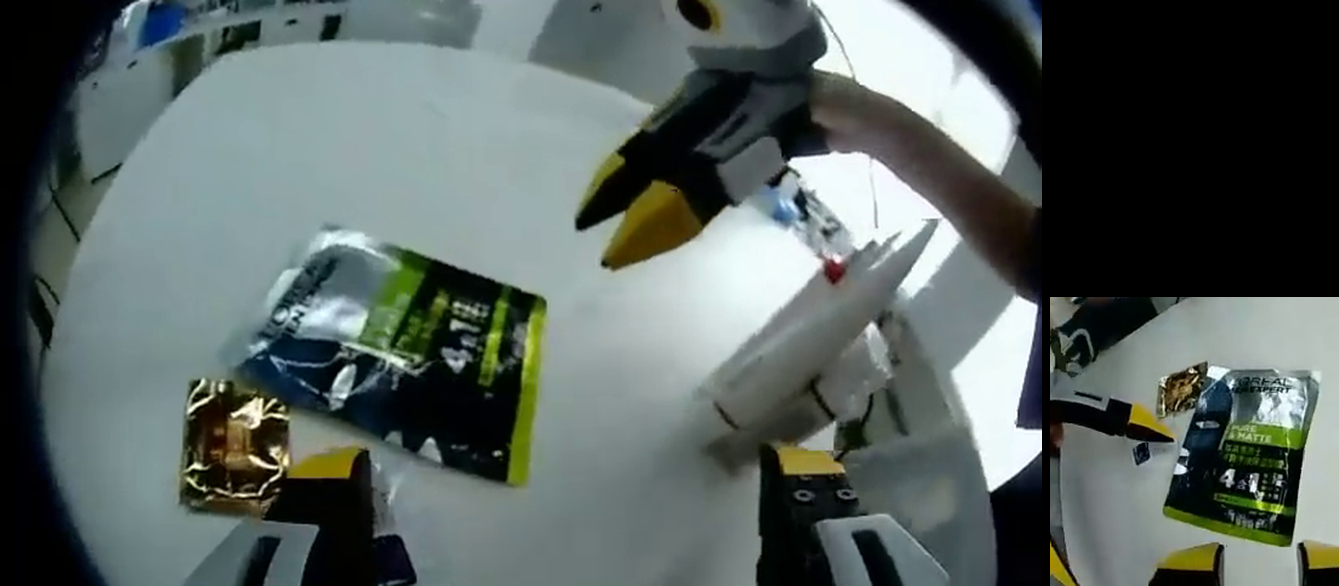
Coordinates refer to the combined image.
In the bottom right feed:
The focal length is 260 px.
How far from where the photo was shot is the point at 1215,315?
32.4cm

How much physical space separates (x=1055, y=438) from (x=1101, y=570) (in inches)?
5.44

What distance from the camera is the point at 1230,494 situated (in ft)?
0.66

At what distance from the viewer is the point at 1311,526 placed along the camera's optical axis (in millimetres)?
161

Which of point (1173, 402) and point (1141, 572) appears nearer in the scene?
point (1141, 572)

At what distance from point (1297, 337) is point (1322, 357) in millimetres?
42

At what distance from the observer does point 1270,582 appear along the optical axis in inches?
6.21

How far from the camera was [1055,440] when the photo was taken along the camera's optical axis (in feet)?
0.71

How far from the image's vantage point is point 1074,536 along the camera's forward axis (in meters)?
0.27

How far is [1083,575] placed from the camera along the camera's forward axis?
0.24m

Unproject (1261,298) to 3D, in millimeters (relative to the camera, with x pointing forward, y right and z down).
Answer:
(300, 82, -195)

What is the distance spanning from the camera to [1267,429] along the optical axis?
0.685 feet

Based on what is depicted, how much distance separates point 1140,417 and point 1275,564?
0.16 meters

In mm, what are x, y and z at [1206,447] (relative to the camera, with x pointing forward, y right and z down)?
(232, 10, 5)

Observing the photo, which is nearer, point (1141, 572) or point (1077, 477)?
point (1141, 572)

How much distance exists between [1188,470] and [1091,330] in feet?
4.01

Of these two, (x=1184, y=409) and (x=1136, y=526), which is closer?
(x=1136, y=526)
